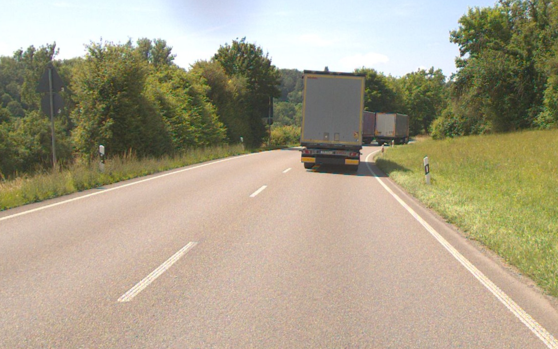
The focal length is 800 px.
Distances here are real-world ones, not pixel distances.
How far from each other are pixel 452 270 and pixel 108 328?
4.38m

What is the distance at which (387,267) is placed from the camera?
31.0 feet

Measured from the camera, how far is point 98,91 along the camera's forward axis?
110 feet

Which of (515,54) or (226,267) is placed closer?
(226,267)

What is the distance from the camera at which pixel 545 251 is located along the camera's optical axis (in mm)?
9199

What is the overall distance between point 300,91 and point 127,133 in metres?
7.57

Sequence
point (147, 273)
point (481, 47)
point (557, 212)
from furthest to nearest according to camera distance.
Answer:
point (481, 47) > point (557, 212) > point (147, 273)

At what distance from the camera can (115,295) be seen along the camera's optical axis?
25.6 feet

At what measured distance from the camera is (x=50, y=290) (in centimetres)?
805

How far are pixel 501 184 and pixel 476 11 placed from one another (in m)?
58.6

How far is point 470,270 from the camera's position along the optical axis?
9.22 metres

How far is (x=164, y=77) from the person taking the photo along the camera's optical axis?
47662mm

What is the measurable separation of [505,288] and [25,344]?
4.65m

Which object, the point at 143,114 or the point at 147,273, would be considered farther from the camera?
the point at 143,114

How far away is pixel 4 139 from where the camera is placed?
72241 mm

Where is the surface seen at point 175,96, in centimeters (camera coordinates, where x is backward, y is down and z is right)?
(-4513, -415, -574)

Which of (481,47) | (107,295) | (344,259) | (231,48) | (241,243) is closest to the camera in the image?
(107,295)

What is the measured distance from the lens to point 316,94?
3186cm

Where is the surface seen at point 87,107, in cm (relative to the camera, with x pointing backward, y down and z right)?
(-3383, -265, -792)

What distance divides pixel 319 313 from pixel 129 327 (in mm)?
1587

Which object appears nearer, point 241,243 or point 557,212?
point 241,243

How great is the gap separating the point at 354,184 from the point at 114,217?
1268 centimetres

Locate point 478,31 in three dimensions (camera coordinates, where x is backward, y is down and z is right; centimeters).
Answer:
(-7631, -1338, 1952)
